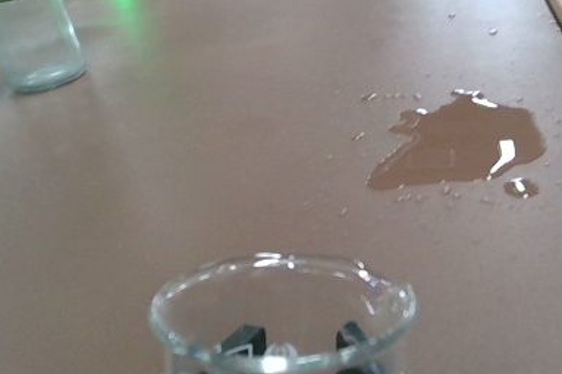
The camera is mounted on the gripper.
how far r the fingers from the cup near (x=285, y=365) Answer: 6.4cm
